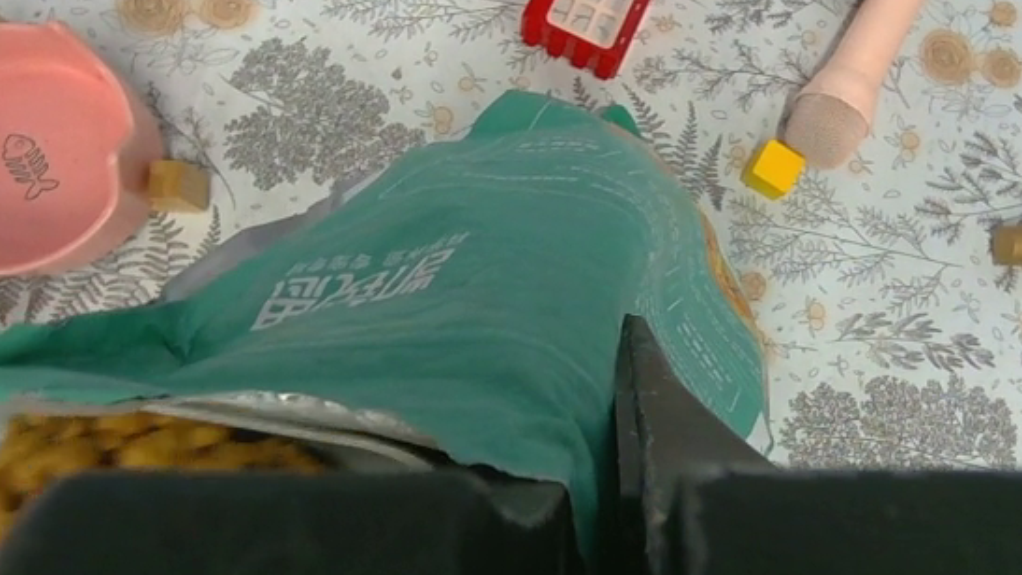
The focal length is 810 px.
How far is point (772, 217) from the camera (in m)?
0.505
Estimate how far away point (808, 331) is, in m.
0.497
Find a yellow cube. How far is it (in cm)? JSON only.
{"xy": [772, 170], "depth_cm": 48.3}
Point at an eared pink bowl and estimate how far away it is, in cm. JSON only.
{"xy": [8, 146], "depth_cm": 42.1}
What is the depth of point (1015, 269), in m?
0.524
